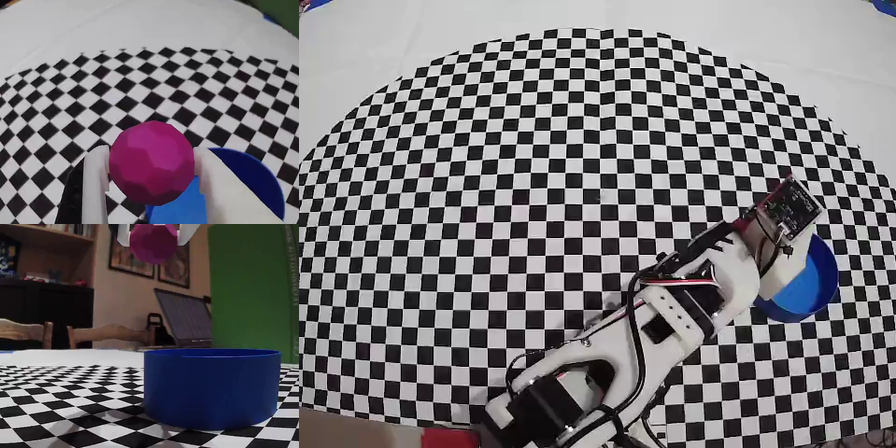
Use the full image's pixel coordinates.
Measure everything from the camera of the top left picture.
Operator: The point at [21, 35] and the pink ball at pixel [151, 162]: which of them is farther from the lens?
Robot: The point at [21, 35]
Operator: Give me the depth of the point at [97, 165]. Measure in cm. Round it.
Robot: 11 centimetres
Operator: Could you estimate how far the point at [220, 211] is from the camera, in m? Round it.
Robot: 0.08 metres
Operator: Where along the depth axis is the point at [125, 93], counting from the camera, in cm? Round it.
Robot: 31 centimetres
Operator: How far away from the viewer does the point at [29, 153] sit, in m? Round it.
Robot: 0.25 metres
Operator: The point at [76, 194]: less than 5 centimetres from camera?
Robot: No
